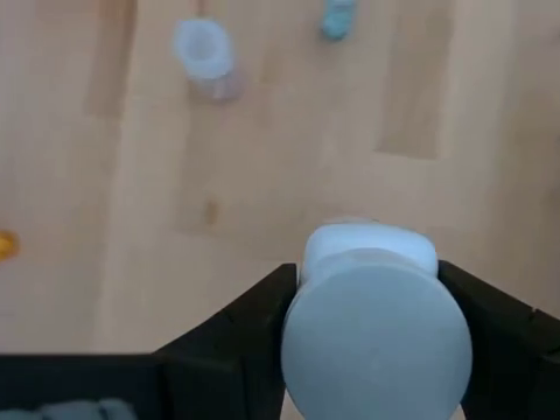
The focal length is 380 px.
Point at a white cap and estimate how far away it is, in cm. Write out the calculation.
Position in the image: (202, 44)
Opposite edges: (174, 49), (231, 49)
Size in pixels = 231 - 174 = 57 px
Physical size ≈ 3.2 cm
Depth = focal length * physical size / size in pixels = 380 * 3.2 / 57 = 21.3 cm
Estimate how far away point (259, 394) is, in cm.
6.9
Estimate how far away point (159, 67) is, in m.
0.27
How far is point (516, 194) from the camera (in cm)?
29.5
